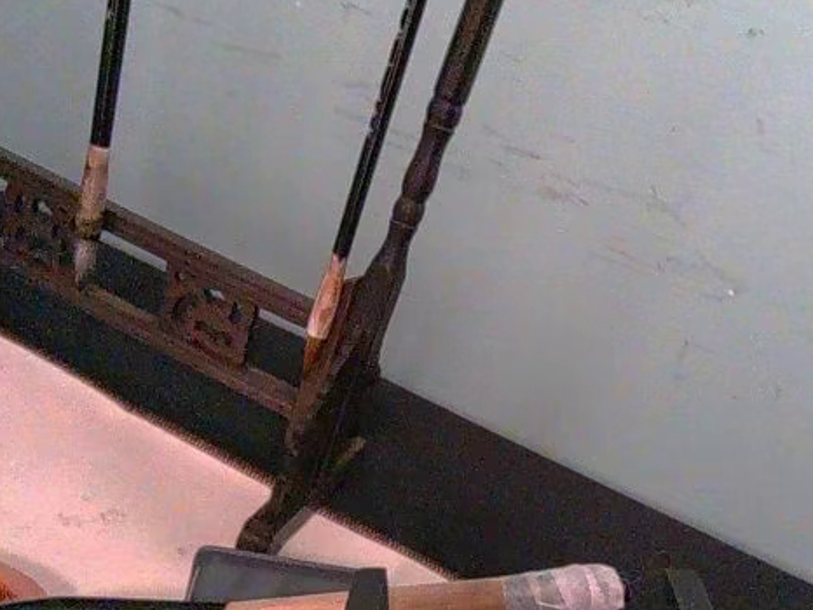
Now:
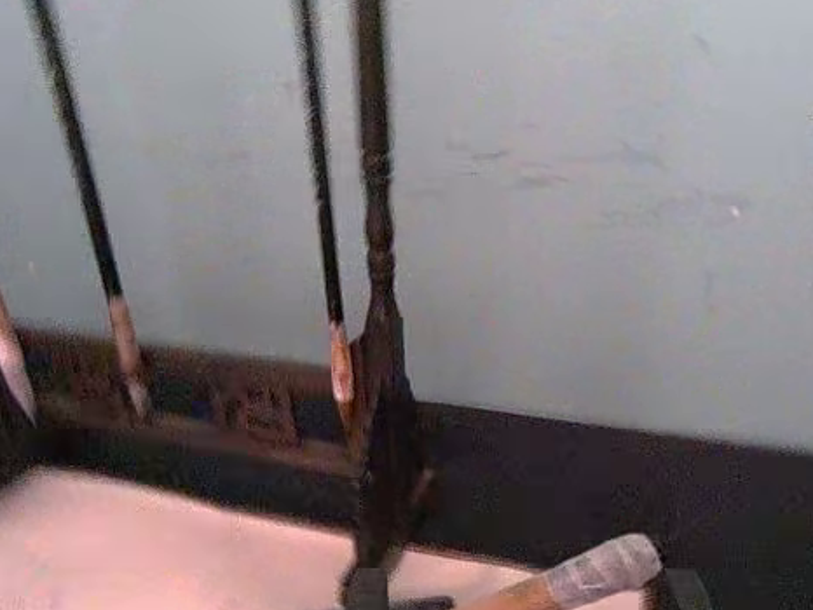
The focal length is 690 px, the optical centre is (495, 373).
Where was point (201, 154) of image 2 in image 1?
[225, 38]
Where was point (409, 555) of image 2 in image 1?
[316, 518]
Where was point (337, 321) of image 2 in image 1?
[341, 255]
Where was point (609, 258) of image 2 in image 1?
[599, 293]
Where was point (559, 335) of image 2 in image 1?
[523, 349]
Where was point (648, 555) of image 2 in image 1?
[614, 590]
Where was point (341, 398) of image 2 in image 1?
[313, 334]
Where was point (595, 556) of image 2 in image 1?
[560, 577]
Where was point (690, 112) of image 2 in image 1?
[725, 184]
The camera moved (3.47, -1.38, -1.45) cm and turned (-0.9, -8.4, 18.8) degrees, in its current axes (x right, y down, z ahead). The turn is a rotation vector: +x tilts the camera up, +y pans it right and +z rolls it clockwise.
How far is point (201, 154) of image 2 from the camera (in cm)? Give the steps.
Match in image 1: (225, 38)
Lens distortion: small
Corrected for the turn = (225, 38) rotated by (0.9, 8.4, -18.8) degrees = (244, 128)
Disparity in x = 244 - 201 = 43 px
Pixels from centre = 244 - 495 = -251 px
Depth = (focal length × move right - pixels from centre × move ahead) / disparity = (690 × 3.47 - (-251) × (-1.45)) / 43 = (2394.3 - 363.95) / 43 = 2030.35 / 43 = 47.2 cm
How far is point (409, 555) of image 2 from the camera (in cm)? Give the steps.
Match in image 1: (316, 518)
Lens distortion: small
Corrected for the turn = (316, 518) rotated by (0.9, 8.4, -18.8) degrees = (472, 536)
Disparity in x = 472 - 409 = 63 px
Pixels from centre = 472 - 495 = -23 px
Depth = (focal length × move right - pixels from centre × move ahead) / disparity = (690 × 3.47 - (-23) × (-1.45)) / 63 = (2394.3 - 33.35) / 63 = 2360.95 / 63 = 37.5 cm
